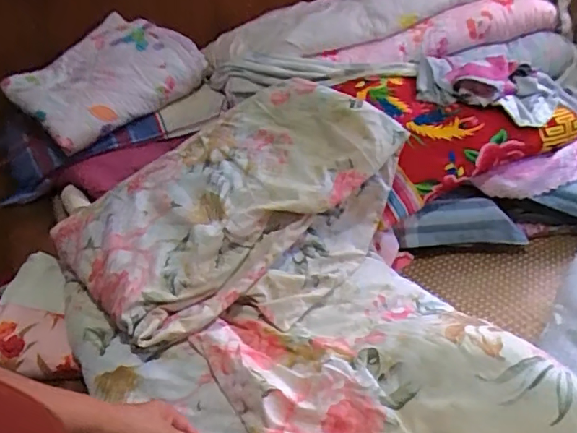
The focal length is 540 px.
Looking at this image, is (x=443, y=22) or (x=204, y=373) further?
(x=443, y=22)

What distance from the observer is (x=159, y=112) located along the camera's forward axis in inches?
52.66

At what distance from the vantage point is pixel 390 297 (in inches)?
32.99

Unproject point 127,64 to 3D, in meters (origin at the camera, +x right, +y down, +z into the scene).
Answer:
(-0.401, -0.378, 1.325)

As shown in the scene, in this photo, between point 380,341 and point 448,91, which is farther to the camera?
point 448,91

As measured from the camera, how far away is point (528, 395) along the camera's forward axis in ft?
2.049

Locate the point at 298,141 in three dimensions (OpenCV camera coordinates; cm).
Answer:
(1.6, -12.2, 87.6)

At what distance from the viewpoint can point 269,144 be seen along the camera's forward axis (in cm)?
89.2

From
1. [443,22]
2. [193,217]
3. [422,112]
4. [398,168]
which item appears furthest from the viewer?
[443,22]

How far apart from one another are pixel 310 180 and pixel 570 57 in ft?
3.728

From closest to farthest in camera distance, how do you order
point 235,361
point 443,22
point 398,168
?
point 235,361 < point 398,168 < point 443,22

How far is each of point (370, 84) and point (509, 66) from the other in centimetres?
27.5

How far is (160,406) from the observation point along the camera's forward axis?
0.580 meters

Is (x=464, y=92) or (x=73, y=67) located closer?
(x=464, y=92)

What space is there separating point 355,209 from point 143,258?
13.96 inches

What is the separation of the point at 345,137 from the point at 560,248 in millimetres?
487

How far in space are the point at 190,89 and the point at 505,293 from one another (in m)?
0.918

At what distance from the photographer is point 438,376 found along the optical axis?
2.174 feet

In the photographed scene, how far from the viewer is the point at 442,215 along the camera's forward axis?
1.015 meters

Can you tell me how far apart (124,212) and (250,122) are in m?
0.267

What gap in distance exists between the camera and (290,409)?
0.647 m

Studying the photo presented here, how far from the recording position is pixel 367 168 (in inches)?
34.18

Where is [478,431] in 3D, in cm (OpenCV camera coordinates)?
(21.8, 24.8, 62.9)
